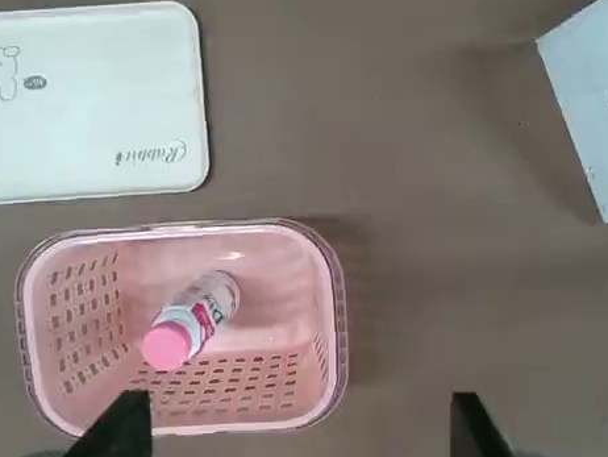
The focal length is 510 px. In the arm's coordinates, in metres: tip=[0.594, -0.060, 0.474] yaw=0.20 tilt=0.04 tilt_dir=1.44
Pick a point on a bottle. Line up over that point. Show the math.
Bottle: pixel (204, 306)
Where the gripper would land: (323, 262)
Gap right in the image ≈ -0.117 m
Gap up in the image ≈ -0.049 m
Image right, in the arm's axes = (cos(yaw), sin(yaw)) = (cos(0.20), sin(0.20)) = (0.980, 0.199)
Image up, in the arm's axes = (-sin(yaw), cos(yaw)) = (-0.199, 0.980)
Move = gap right * image right + gap up * image up = -0.117 * (0.980, 0.199) + (-0.049) * (-0.199, 0.980) = (-0.105, -0.071) m
Target = tip + move = (0.594, -0.060) + (-0.105, -0.071) = (0.489, -0.131) m
Length of the move = sqrt((-0.105)^2 + (-0.071)^2) = 0.127 m
Lined up before the move (within 0.02 m)? 0.127 >= 0.02, so no
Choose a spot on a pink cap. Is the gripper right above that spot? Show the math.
Pink cap: pixel (166, 345)
Where the gripper would land: (323, 262)
Gap right in the image ≈ -0.134 m
Gap up in the image ≈ -0.069 m
Image right, in the arm's axes = (cos(yaw), sin(yaw)) = (cos(0.20), sin(0.20)) = (0.980, 0.199)
Image up, in the arm's axes = (-sin(yaw), cos(yaw)) = (-0.199, 0.980)
Move = gap right * image right + gap up * image up = -0.134 * (0.980, 0.199) + (-0.069) * (-0.199, 0.980) = (-0.118, -0.094) m
Target = tip + move = (0.594, -0.060) + (-0.118, -0.094) = (0.476, -0.154) m
Length of the move = sqrt((-0.118)^2 + (-0.094)^2) = 0.151 m
Lined up (within 0.02 m)? 0.151 >= 0.02, so no
